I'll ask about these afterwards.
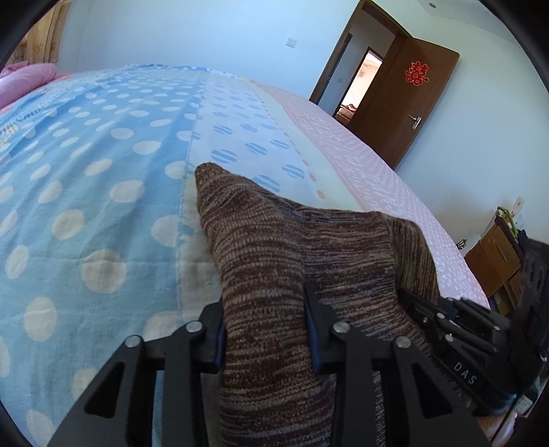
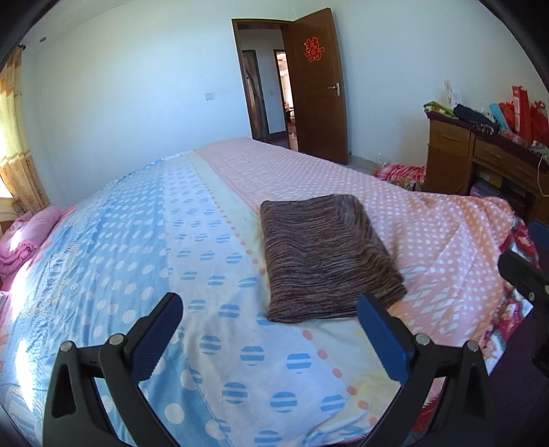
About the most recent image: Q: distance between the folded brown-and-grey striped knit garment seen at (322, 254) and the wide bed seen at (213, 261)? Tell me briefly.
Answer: It comes to 19.6 cm.
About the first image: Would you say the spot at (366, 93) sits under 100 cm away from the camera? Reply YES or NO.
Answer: NO
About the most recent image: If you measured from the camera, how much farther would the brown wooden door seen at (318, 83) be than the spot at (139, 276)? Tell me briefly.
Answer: My estimate is 165.3 cm.
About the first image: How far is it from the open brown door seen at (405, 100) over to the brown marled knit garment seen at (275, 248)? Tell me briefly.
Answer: About 251.5 cm.
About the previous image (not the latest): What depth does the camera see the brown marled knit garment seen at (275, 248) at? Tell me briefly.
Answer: Roughly 9.9 cm from the viewpoint.
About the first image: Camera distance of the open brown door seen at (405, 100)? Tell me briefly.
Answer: 154.7 cm, roughly.
